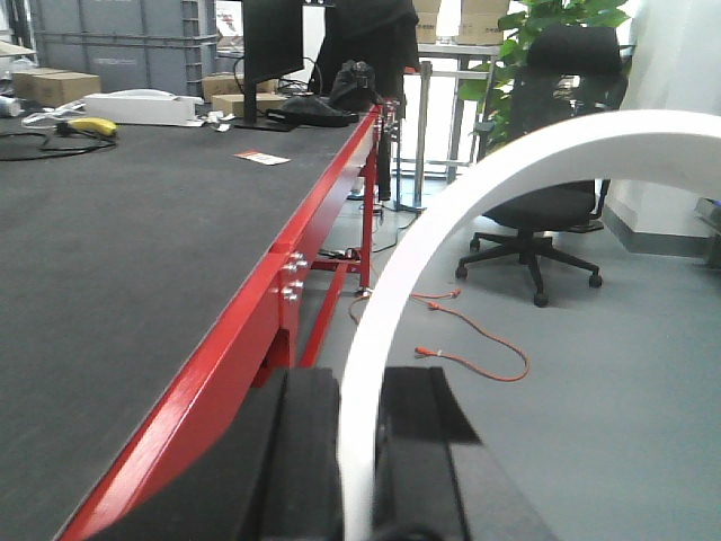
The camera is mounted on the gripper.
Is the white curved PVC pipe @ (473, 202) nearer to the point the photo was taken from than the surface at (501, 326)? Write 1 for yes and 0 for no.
1
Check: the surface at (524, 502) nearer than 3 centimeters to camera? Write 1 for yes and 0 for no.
0
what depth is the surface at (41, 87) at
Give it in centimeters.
179.7
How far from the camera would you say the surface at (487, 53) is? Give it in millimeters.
3120
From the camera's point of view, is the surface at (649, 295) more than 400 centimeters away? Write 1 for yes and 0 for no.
0
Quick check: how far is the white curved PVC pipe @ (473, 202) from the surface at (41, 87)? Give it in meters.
2.017
